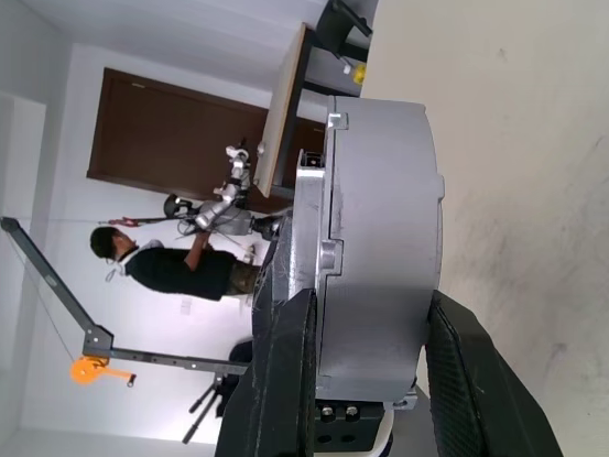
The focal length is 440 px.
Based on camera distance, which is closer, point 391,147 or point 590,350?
point 391,147

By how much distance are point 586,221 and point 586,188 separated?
0.017m

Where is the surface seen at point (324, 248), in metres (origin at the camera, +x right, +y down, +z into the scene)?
(0.004, 0.004, 0.089)

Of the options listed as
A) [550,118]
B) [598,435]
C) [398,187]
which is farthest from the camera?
[550,118]

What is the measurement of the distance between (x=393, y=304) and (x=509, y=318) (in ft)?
0.617

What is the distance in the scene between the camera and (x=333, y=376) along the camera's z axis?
4.04 inches

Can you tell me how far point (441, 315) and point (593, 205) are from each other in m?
0.167

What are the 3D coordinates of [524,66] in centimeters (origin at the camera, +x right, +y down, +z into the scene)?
(13.8, -10.2, 27.1)

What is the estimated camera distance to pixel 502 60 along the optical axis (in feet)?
0.964

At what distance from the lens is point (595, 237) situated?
20.2 cm

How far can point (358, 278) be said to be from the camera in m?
0.090

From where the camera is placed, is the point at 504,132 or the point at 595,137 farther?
the point at 504,132

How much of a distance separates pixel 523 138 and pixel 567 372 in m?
0.136

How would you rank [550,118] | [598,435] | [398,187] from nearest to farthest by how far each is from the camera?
[398,187]
[598,435]
[550,118]

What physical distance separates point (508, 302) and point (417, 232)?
0.628ft

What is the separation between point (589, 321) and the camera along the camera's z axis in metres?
0.197

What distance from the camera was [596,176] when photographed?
207 mm

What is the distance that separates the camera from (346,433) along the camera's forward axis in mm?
161

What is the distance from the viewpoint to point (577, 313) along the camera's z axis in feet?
0.667

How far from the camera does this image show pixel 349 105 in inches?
4.29

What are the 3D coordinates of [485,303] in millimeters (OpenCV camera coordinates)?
(113, 47, 270)

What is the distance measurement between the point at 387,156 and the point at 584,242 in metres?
0.163
